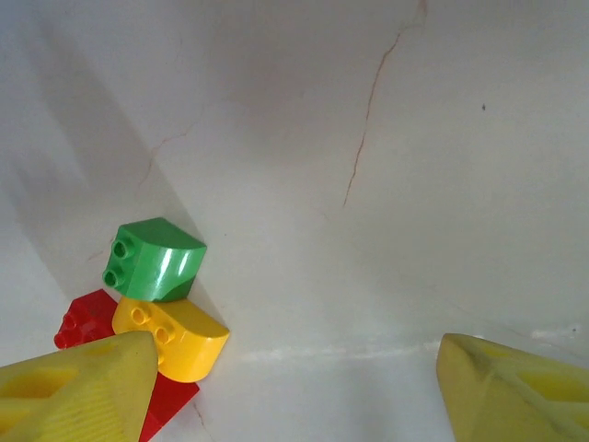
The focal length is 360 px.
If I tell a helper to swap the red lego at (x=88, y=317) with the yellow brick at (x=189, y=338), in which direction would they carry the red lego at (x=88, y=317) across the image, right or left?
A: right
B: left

A

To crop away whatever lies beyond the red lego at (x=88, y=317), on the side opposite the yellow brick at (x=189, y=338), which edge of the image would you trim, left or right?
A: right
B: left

B

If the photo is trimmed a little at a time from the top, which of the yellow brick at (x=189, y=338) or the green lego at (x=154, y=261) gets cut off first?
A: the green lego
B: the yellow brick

A

